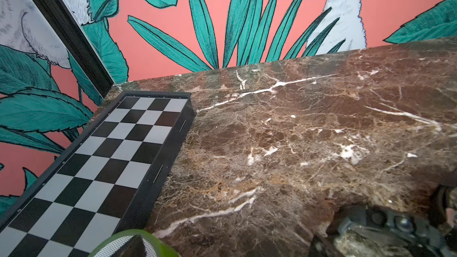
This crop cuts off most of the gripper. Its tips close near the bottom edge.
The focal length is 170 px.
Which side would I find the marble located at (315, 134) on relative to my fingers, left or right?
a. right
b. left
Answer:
a
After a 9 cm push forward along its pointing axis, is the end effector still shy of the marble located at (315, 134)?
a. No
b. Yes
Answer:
b
